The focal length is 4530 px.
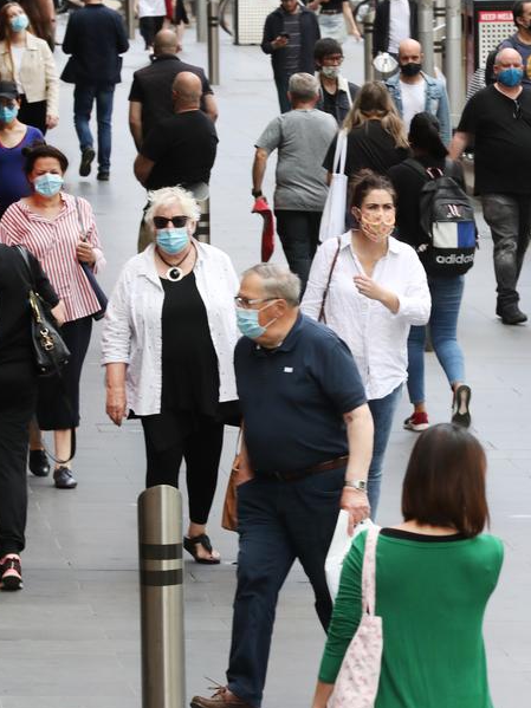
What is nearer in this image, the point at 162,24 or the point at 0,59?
the point at 0,59

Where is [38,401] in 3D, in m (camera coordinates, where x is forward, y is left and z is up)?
(21.20, 1.06, -0.22)

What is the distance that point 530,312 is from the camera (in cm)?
3135

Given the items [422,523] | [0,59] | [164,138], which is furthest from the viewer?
[0,59]

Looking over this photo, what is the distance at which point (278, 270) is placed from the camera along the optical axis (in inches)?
592

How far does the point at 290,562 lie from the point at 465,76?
29.4 meters

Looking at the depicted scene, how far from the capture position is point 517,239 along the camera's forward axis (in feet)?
97.4

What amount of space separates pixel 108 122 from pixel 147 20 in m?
26.7

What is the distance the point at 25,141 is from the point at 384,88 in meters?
2.08

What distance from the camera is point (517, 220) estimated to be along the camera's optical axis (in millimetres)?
29619

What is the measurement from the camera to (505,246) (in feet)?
97.1

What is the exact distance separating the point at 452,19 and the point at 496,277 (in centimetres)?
1191

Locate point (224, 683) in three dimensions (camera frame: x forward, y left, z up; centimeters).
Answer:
(1626, 15, -119)

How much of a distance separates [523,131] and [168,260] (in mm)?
11399

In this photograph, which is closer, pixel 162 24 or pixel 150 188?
pixel 150 188

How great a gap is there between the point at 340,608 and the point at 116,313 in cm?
742

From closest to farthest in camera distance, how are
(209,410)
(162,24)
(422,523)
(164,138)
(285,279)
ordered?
(422,523), (285,279), (209,410), (164,138), (162,24)

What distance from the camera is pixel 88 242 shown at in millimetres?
21703

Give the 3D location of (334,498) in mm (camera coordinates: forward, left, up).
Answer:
(14807, -224, -472)

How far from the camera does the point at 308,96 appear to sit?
91.7 ft

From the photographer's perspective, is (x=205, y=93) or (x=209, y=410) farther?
(x=205, y=93)

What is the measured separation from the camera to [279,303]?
14729mm

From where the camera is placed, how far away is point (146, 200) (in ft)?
129
